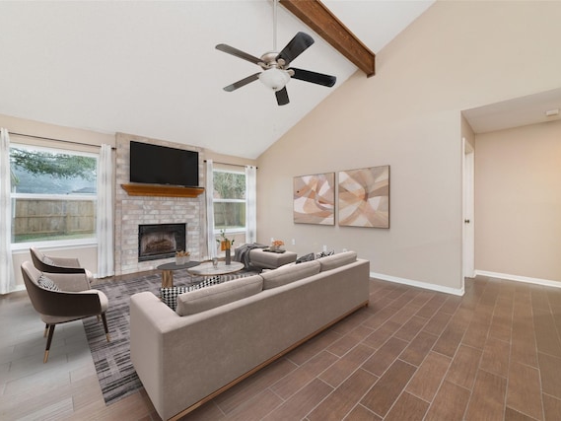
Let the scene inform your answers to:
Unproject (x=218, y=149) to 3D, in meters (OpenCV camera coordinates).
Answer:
(-1.63, -1.60, 6.32)

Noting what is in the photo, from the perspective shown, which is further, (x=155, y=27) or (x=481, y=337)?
(x=155, y=27)

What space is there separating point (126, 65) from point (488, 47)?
5278mm

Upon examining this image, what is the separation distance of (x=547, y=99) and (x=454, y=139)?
3.64 ft

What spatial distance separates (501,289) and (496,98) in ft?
9.68

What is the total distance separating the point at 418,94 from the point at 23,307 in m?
6.78

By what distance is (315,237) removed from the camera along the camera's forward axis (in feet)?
18.7

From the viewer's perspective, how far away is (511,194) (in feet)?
14.4

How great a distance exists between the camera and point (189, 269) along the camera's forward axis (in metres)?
3.70

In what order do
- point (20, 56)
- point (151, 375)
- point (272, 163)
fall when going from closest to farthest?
1. point (151, 375)
2. point (20, 56)
3. point (272, 163)

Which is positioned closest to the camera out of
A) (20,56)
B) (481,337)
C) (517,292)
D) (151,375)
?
(151,375)

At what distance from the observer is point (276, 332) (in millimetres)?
2070

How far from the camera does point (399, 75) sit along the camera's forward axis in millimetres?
4361

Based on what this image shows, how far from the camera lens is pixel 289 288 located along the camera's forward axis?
2174 mm

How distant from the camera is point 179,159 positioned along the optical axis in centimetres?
557

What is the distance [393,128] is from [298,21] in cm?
240

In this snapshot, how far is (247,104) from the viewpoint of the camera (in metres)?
5.08

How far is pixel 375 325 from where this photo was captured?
2756mm

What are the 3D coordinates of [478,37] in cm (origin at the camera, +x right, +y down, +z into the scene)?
(290, -253, 355)

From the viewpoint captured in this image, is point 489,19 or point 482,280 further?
point 482,280

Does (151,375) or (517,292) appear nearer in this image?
(151,375)

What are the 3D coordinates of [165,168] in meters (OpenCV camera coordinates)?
(-2.56, -0.94, 5.35)

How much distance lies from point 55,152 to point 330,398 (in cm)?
565
